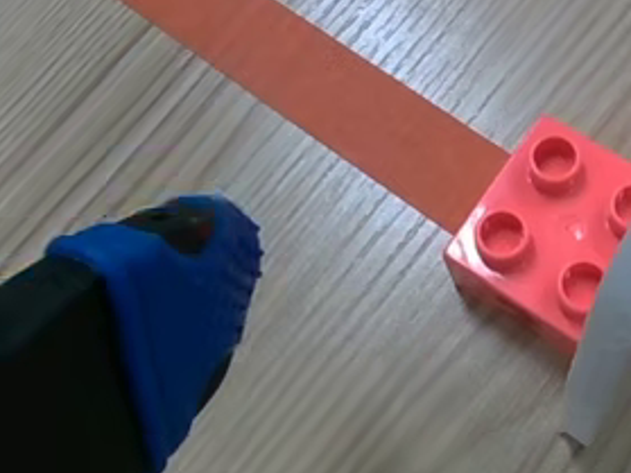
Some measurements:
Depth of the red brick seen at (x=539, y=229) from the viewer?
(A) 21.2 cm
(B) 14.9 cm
B
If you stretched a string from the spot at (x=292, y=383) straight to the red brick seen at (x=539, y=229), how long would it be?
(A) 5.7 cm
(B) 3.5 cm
A
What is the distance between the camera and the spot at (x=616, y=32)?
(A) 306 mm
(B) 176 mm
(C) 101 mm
B
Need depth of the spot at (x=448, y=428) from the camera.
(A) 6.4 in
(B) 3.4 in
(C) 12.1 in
A
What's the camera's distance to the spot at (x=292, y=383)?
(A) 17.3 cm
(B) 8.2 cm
A
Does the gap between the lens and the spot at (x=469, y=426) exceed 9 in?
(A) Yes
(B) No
B
